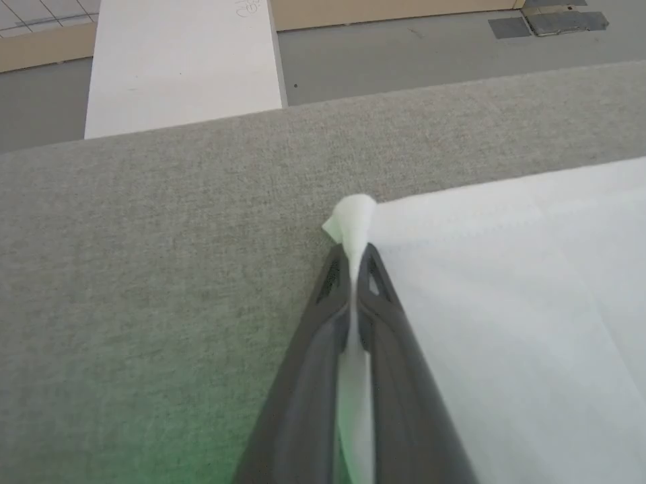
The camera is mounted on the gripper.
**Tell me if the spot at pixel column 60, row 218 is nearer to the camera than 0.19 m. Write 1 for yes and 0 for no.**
1

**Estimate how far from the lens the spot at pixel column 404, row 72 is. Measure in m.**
0.566 m

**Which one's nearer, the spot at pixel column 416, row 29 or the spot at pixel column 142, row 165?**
the spot at pixel column 142, row 165

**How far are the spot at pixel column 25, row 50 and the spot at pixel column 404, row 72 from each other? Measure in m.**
0.663 m

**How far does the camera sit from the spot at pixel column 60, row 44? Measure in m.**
0.567 m

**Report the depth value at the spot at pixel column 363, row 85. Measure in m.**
0.564 m

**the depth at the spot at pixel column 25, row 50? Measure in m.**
0.566 m

